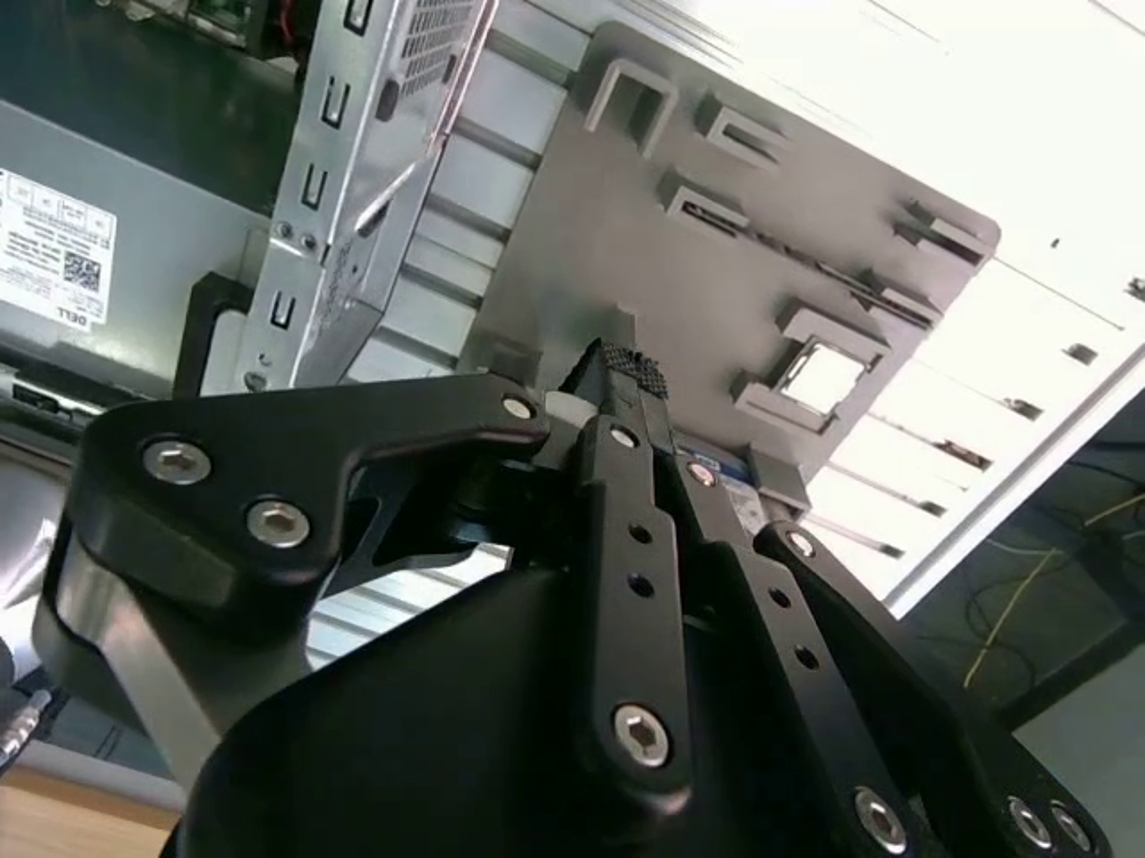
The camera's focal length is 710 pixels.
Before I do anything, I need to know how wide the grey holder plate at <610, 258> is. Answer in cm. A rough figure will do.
approx. 22 cm
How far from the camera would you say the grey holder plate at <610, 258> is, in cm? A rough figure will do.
approx. 36 cm
